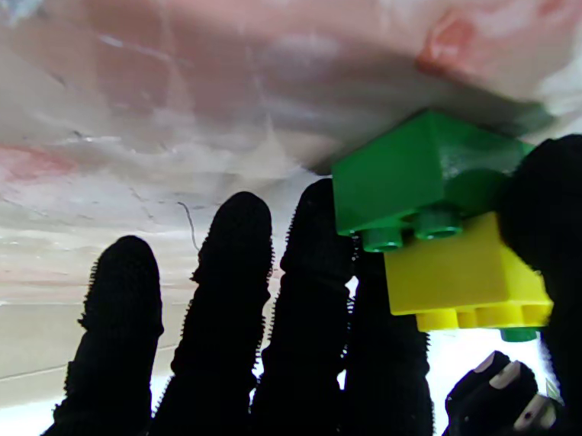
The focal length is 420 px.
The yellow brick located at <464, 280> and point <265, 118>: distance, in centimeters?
5.2 centimeters

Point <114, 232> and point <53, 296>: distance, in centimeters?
22.6 centimeters

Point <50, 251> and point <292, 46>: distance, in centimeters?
17.4 centimeters

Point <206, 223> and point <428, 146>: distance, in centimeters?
10.3 centimeters

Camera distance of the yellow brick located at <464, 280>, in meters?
0.084 meters

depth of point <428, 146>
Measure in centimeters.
8.0 centimeters

